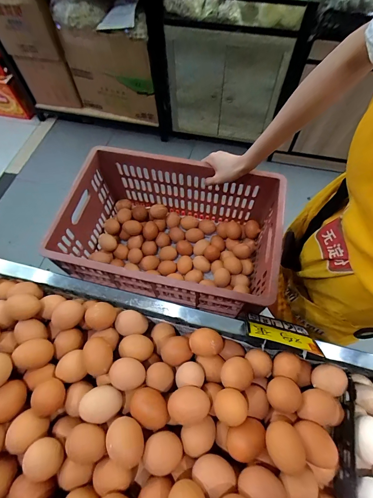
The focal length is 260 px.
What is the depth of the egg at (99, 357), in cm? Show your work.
Edge pixels: (96, 337), (96, 377)
True size: about 6.0 cm
Size in the image = 377 - 337 = 40 px
Depth = focal length * true size / size in the image = 260 * 6.0 / 40 = 39.0 cm
